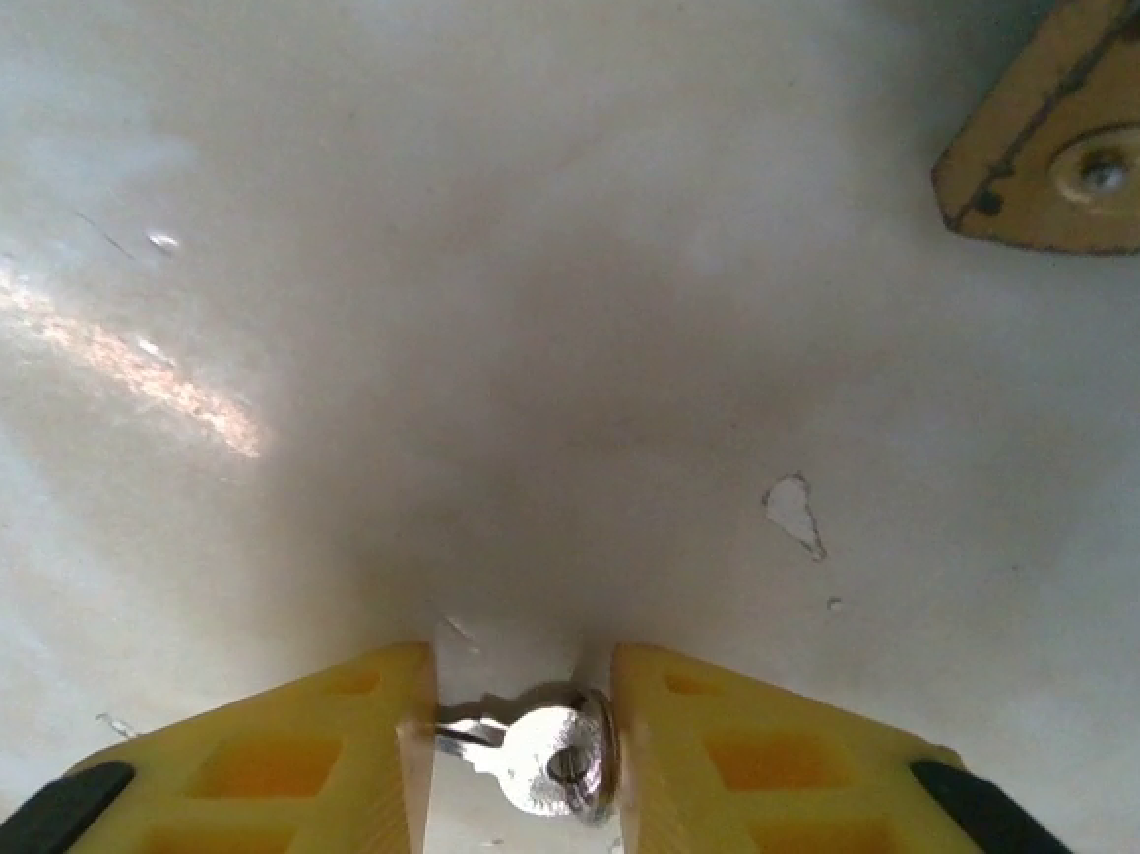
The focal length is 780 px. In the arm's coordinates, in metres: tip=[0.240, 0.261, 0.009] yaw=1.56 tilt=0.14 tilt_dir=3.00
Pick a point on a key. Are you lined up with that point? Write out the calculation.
Key: at (556, 752)
Spot straight below the gripper: (525, 673)
Error right in the picture ≈ 0.004 m
Error up in the picture ≈ -0.011 m
Picture right, in the arm's axes = (cos(yaw), sin(yaw)) = (cos(1.56), sin(1.56)) = (0.011, 1.000)
Picture up, in the arm's axes = (-sin(yaw), cos(yaw)) = (-1.000, 0.011)
Move = error right × picture right + error up × picture up = 0.004 × (0.011, 1.000) + (-0.011) × (-1.000, 0.011) = (0.011, 0.004) m
New position = tip + move = (0.240, 0.261) + (0.011, 0.004) = (0.251, 0.265) m
Length of the move = √(0.011² + 0.004²) = 0.012 m
Lined up (within 0.02 m)? 0.012 < 0.02, so yes
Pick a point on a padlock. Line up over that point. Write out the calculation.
Padlock: at (1052, 126)
Spot straight below the gripper: (525, 673)
Error right in the picture ≈ 0.040 m
Error up in the picture ≈ 0.063 m
Picture right, in the arm's axes = (cos(yaw), sin(yaw)) = (cos(1.56), sin(1.56)) = (0.011, 1.000)
Picture up, in the arm's axes = (-sin(yaw), cos(yaw)) = (-1.000, 0.011)
Move = error right × picture right + error up × picture up = 0.040 × (0.011, 1.000) + 0.063 × (-1.000, 0.011) = (-0.063, 0.041) m
New position = tip + move = (0.240, 0.261) + (-0.063, 0.041) = (0.177, 0.302) m
Length of the move = √((-0.063)² + 0.041²) = 0.075 m
Lined up before moving (within 0.02 m)? 0.075 ≥ 0.02, so no
